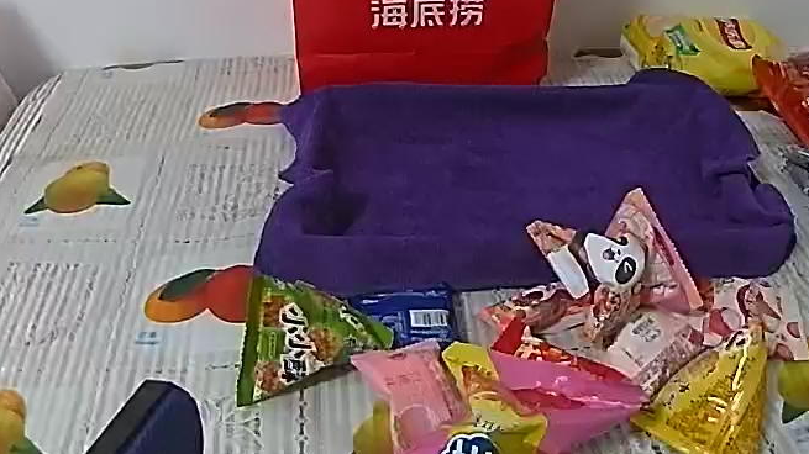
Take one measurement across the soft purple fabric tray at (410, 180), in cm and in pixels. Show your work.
Physical size ≈ 33.0 cm
Edges: (284, 193), (751, 170)
Size in the image = sqrt((751 - 284)^2 + (193 - 170)^2) = 468 px
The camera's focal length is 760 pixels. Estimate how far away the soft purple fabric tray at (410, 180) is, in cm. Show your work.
Depth = focal length * physical size / size in the image = 760 * 33.0 / 468 = 53.6 cm
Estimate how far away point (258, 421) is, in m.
0.370
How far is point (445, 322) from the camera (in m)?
0.432
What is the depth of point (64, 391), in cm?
36.5
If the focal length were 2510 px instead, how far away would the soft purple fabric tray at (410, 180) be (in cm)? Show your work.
Depth = focal length * physical size / size in the image = 2510 * 33.0 / 468 = 177.0 cm
